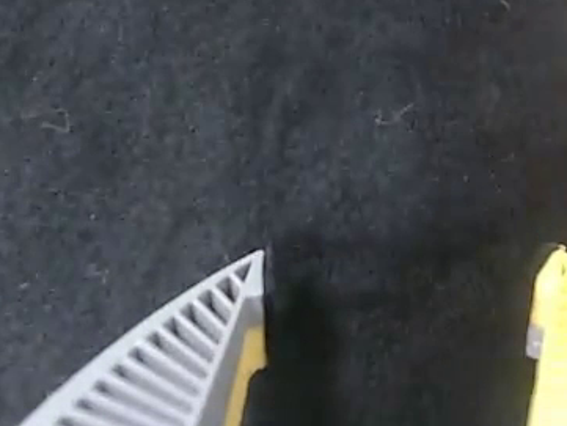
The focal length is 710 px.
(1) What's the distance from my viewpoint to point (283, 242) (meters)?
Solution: 0.139 m
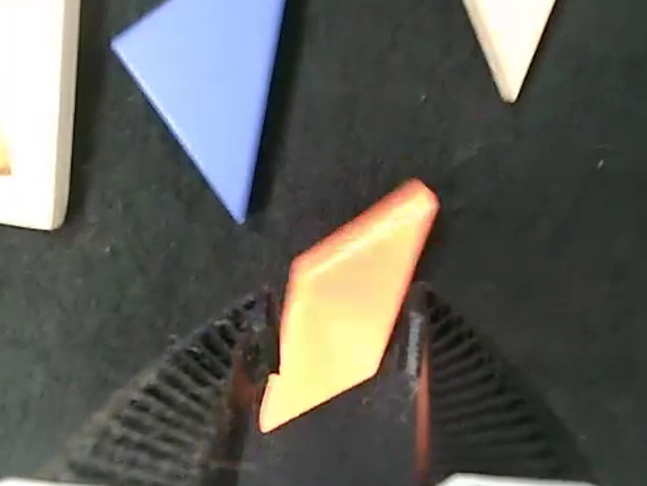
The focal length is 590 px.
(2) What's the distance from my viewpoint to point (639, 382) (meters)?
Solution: 0.164 m
